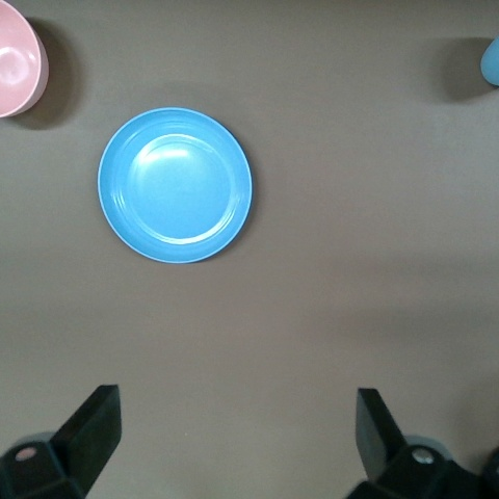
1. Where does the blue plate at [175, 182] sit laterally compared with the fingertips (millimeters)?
It's 111 millimeters left.
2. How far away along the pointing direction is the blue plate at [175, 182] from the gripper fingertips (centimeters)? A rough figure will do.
The blue plate at [175, 182]: 39 centimeters.
